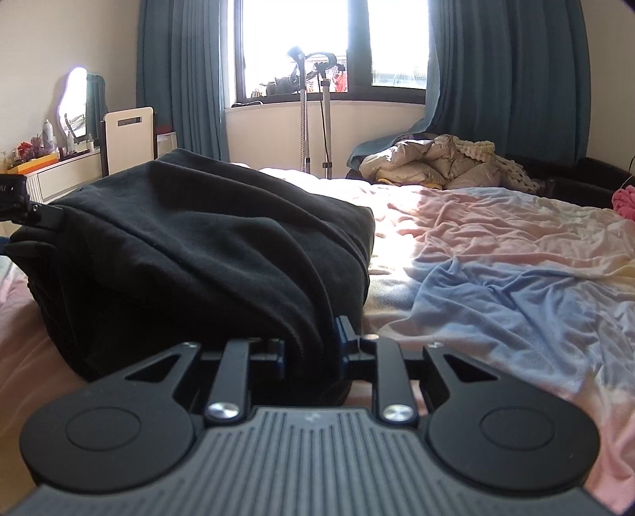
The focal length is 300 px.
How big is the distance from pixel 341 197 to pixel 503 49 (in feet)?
5.309

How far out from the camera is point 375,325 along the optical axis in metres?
0.242

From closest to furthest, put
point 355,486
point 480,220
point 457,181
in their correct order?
1. point 355,486
2. point 480,220
3. point 457,181

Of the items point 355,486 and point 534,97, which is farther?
point 534,97

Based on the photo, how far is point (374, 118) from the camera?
1.573 m

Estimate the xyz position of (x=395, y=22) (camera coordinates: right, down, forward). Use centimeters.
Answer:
(52.4, -146.2, 136.8)

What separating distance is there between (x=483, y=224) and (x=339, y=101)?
1439mm

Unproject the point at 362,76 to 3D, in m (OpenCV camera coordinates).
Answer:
(0.319, -1.119, 1.582)

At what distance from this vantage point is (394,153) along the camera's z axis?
1.130 meters

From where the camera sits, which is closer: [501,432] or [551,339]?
[501,432]

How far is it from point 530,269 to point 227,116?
6.150ft

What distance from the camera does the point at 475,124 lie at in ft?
4.496

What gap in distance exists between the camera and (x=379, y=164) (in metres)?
1.197

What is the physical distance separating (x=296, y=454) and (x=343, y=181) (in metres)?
0.569

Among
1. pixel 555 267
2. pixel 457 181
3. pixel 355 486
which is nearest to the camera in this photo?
pixel 355 486

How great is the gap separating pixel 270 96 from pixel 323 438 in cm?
198.7

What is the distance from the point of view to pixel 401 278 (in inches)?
11.96

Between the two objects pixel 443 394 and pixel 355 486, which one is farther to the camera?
pixel 443 394

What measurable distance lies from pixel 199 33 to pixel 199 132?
70.0 cm

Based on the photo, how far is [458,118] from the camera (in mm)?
1368

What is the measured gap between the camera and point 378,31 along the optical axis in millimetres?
1427

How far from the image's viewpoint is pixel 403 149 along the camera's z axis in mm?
1108

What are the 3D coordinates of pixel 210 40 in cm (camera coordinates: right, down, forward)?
(-63.4, -136.0, 142.5)
